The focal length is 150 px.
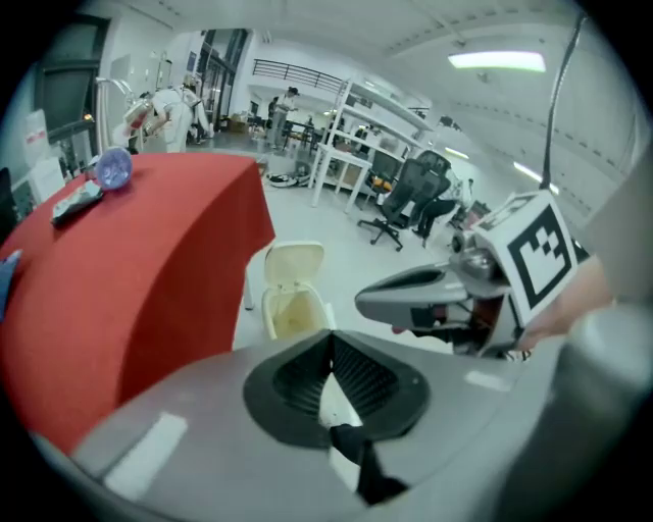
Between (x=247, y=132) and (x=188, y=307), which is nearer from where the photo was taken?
(x=188, y=307)

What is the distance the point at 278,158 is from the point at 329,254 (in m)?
2.389

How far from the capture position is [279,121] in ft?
9.626

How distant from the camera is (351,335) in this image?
0.096m

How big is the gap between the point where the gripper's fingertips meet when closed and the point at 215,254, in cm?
21.3

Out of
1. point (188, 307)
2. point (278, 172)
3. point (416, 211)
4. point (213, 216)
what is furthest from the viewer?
point (278, 172)

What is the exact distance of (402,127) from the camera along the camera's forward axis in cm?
264.3

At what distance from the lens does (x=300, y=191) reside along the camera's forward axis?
7.602 ft

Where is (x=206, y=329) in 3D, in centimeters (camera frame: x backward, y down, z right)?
(-18.1, 11.2, -18.1)

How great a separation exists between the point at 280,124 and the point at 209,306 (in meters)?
4.413

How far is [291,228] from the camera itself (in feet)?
5.054

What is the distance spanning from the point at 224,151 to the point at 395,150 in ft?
10.857

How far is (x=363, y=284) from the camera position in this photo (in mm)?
1287

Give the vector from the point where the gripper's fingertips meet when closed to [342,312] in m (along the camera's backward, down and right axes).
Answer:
(-0.926, 0.351, 0.092)

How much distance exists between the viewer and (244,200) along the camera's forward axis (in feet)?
1.037

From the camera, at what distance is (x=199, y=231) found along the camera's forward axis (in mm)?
156

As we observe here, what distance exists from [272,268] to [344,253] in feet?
3.673

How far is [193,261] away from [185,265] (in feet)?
0.058

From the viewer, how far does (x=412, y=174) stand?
48.73 inches

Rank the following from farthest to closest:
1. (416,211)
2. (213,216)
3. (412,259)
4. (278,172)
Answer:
(278,172) → (412,259) → (416,211) → (213,216)

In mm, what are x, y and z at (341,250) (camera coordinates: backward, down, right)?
(-1545, -47, 134)

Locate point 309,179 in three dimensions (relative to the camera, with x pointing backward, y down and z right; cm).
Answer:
(-249.2, -129.7, -31.7)

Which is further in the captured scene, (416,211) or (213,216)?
(416,211)

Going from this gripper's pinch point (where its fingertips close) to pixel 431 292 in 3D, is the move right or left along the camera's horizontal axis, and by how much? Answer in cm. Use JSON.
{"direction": "right", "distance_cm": 7.3}

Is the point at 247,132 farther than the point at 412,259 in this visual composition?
Yes

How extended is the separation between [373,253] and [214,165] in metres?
1.620

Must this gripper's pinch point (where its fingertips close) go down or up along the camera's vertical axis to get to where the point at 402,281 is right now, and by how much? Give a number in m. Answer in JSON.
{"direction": "up", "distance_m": 0.025}
